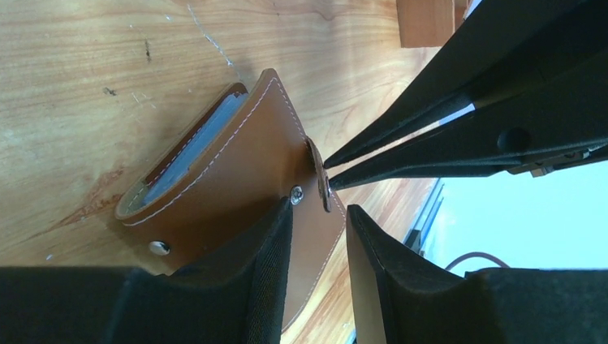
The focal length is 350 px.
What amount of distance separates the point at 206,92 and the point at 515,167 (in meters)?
0.130

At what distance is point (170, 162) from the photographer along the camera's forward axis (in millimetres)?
121

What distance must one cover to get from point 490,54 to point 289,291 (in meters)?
0.125

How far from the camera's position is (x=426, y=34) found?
12.58 inches

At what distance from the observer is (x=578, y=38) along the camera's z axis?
9.3 cm

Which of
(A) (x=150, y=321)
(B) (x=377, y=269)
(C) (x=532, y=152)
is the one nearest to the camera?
(A) (x=150, y=321)

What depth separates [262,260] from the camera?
88 mm

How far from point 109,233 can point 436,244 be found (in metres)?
0.604

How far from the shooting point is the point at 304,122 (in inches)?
7.88

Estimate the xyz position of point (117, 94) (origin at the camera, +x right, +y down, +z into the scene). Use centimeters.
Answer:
(-5.6, -2.3, 10.6)

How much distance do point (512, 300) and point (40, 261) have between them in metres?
0.109

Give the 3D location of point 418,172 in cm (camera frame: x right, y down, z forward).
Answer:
(4.6, 0.0, 13.7)

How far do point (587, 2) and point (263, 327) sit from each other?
11.8 cm

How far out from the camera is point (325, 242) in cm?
18.7

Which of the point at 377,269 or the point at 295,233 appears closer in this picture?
the point at 377,269

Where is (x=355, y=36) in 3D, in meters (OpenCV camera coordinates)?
(0.037, -0.096, 0.247)

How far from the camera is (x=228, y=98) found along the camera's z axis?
141 millimetres

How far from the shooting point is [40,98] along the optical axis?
90 mm

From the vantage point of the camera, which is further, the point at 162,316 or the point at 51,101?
the point at 51,101

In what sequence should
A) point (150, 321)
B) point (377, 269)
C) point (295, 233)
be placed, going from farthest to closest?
1. point (295, 233)
2. point (377, 269)
3. point (150, 321)

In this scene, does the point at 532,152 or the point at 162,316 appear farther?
the point at 532,152

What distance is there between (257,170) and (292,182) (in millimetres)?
25

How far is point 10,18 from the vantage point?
83mm
